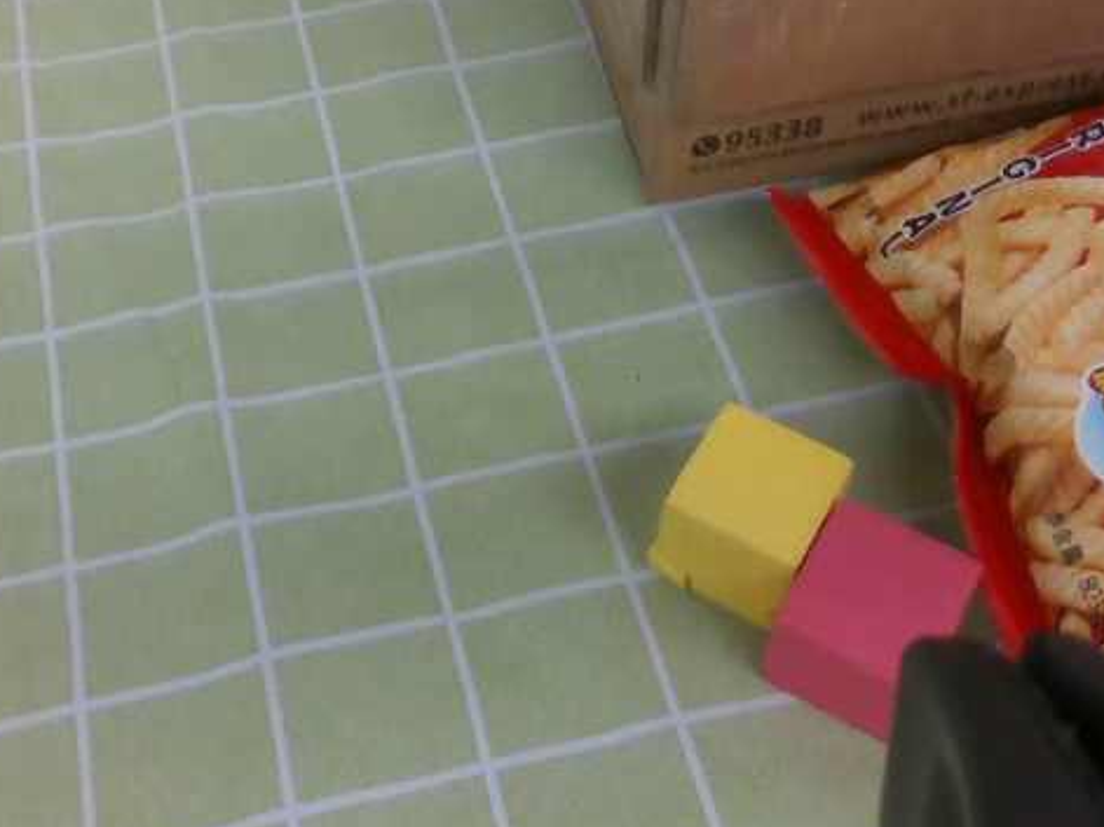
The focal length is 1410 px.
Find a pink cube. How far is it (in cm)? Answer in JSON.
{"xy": [877, 586], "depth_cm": 32.6}
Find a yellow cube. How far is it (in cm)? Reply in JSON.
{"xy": [746, 509], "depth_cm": 34.1}
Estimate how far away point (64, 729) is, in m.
0.355
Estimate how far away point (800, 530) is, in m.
0.336
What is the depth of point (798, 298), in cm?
42.0
